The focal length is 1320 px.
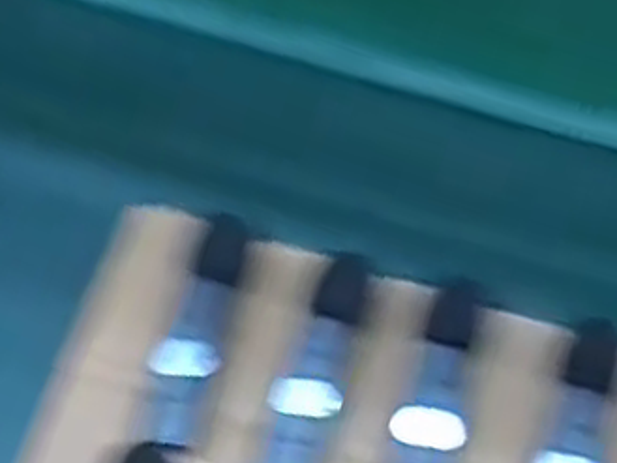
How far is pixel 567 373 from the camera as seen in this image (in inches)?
13.36

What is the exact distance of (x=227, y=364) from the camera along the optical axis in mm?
340

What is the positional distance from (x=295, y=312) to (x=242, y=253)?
0.070ft

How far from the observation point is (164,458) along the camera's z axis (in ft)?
1.094

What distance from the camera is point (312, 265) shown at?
0.351m

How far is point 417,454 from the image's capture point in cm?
32.9

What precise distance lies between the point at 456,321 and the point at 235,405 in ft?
0.204

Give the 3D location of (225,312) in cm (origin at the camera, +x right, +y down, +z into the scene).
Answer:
(-2.2, 2.1, 34.5)

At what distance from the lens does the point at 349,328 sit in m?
0.346

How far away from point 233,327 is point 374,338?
37mm

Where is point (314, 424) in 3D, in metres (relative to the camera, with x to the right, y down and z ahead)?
(0.001, 0.049, 0.334)

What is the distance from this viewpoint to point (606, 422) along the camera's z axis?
332mm

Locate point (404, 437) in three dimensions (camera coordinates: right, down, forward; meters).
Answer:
(0.024, 0.052, 0.331)

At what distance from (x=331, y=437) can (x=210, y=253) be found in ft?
0.191

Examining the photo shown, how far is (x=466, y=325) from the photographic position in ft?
1.142

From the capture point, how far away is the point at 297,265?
0.351 m

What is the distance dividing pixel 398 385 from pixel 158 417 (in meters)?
0.062
